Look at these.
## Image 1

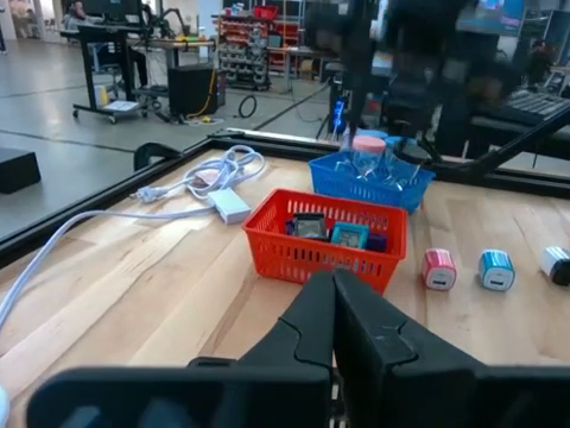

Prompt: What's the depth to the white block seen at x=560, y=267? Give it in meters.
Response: 0.397 m.

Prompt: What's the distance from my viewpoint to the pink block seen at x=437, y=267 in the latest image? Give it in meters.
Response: 0.375 m.

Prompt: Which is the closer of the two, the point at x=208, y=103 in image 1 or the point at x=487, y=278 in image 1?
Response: The point at x=487, y=278 in image 1.

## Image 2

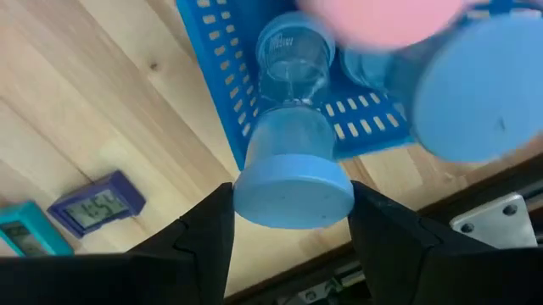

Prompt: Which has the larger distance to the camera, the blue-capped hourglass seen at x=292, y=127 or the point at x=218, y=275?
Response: The blue-capped hourglass seen at x=292, y=127.

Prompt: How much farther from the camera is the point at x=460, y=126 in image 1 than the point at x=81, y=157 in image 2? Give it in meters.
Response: 0.754 m.

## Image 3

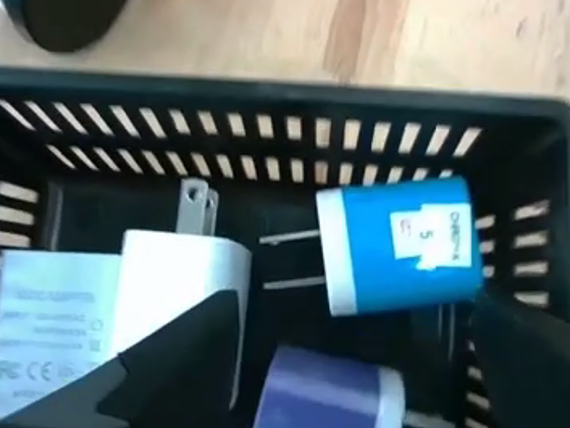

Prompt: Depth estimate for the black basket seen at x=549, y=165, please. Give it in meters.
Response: 0.113 m.

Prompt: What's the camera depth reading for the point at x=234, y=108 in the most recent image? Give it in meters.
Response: 0.119 m.

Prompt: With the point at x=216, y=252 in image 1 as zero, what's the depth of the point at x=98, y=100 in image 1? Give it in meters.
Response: 3.875 m.

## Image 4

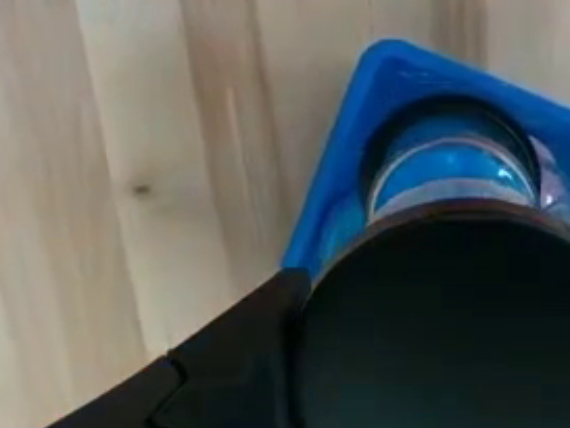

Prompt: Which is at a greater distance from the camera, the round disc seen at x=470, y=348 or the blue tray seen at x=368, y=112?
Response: The blue tray.

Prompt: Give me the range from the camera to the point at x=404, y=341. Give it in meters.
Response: 0.082 m.

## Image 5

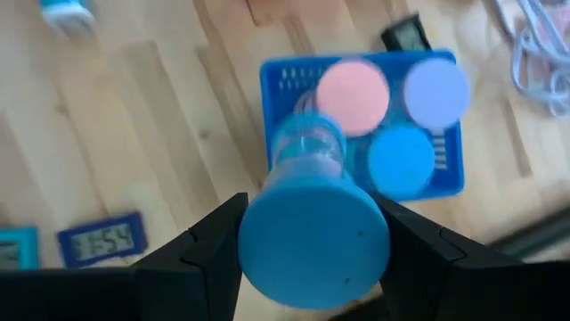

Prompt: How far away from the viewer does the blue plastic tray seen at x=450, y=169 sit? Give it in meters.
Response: 0.219 m.

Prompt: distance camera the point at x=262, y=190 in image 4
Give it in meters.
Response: 0.242 m.

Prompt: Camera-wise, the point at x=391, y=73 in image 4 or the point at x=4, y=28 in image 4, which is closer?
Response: The point at x=391, y=73 in image 4.

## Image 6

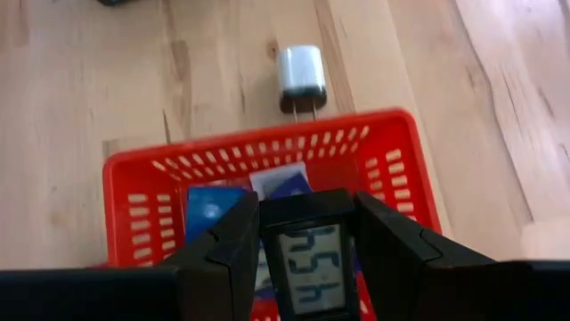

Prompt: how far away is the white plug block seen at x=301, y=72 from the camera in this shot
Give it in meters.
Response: 0.175 m.

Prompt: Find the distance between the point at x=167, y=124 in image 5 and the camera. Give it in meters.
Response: 0.256 m.

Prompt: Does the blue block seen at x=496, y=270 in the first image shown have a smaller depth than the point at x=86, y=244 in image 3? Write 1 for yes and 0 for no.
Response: 0

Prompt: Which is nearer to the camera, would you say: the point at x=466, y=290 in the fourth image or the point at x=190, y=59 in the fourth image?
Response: The point at x=466, y=290 in the fourth image.

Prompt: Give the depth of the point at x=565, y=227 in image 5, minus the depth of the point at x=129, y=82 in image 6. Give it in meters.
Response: 0.083 m.

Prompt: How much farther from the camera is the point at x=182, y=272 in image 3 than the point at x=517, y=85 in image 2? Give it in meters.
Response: 0.047 m.

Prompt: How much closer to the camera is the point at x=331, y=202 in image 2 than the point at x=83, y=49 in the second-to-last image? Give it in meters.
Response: 0.152 m.

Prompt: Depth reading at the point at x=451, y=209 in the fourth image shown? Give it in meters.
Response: 0.080 m.

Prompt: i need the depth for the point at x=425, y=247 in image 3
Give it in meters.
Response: 0.123 m.

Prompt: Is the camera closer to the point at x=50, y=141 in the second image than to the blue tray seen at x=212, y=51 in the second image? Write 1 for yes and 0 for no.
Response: 0

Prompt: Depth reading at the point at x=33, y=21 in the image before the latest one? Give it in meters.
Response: 0.240 m.

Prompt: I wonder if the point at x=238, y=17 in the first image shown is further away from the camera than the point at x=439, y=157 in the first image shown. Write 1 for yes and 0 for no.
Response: 1

